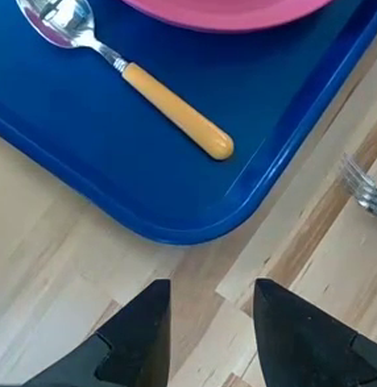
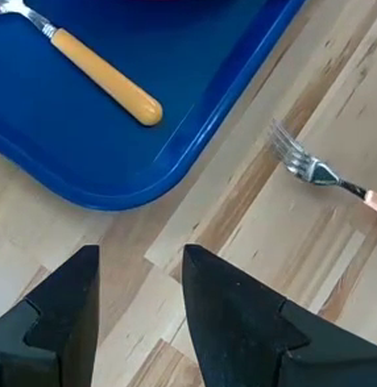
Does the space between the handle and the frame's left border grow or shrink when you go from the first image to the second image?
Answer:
shrink
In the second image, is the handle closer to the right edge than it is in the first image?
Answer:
no
